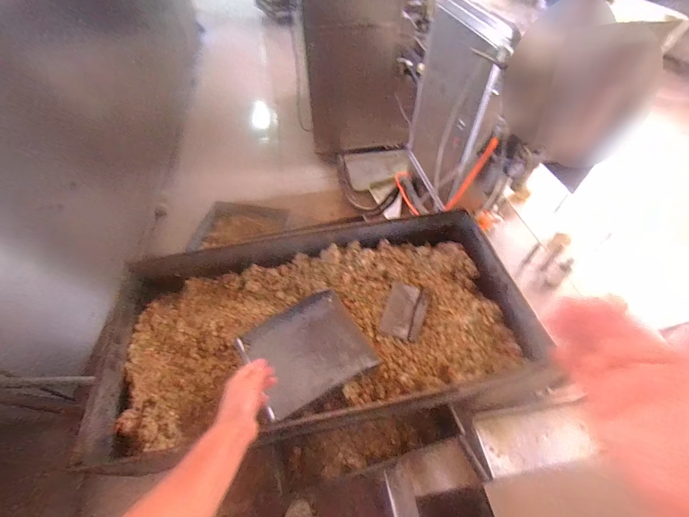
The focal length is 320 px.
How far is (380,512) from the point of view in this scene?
1107 millimetres

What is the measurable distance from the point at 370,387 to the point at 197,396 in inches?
15.14

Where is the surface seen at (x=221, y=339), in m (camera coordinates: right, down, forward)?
(-0.295, 0.194, 0.767)

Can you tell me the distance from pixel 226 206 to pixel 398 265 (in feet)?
4.211

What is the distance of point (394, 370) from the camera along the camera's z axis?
73.0 centimetres

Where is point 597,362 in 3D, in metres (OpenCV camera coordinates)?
(0.206, 0.085, 0.261)

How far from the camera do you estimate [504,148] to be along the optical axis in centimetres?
90.5

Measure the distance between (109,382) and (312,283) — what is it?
1.574 feet

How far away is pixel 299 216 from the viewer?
7.620 feet

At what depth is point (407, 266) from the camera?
0.872 m

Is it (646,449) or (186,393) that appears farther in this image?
(186,393)

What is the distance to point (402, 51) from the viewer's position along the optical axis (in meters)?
2.146

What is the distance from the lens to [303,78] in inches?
96.33

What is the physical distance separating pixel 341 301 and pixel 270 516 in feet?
3.032

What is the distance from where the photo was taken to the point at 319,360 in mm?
735

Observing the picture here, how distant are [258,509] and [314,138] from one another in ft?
8.214

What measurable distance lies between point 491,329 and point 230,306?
0.653 m

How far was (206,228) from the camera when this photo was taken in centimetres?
179.6

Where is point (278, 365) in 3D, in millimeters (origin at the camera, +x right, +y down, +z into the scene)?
(-152, 246, 733)

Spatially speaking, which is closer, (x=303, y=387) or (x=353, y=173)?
(x=303, y=387)

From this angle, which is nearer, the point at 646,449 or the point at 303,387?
the point at 646,449

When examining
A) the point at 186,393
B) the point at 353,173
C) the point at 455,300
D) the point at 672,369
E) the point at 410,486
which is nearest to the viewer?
the point at 672,369

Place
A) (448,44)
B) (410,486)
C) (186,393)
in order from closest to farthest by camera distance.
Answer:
(186,393) → (448,44) → (410,486)
